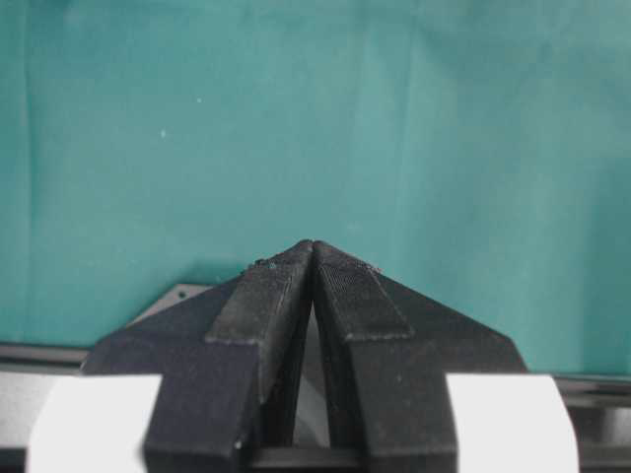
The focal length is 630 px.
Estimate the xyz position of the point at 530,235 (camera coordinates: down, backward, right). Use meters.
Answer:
(0.002, -0.453, 0.164)

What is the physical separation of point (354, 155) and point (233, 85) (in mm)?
95

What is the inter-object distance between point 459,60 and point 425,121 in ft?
0.153

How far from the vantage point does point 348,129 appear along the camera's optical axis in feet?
1.411

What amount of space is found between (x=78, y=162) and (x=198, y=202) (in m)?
0.084

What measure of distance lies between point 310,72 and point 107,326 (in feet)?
0.745

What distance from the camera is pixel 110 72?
41.3cm

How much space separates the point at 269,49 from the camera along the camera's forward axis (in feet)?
1.366

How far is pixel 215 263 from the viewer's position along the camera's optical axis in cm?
44.2

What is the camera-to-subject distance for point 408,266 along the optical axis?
0.451 meters

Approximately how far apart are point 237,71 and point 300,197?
0.312 ft

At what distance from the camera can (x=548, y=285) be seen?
18.16 inches

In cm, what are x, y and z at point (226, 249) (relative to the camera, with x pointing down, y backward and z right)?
(1.2, -44.0, -5.5)

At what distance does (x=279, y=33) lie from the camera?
1.362ft

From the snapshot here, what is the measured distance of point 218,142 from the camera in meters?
0.426

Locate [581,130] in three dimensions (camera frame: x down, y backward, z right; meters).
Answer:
(-0.072, -0.441, 0.195)

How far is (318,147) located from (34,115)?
0.626 ft

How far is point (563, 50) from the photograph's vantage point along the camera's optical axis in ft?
1.410
